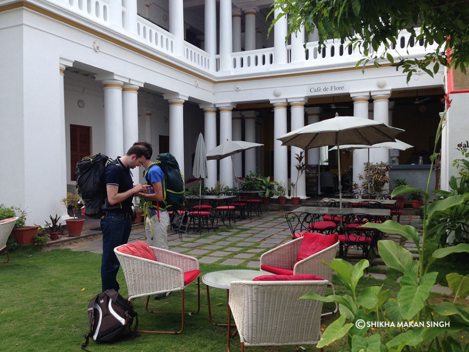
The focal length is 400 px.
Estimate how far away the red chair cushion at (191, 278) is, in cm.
402.0
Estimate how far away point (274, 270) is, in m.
4.172
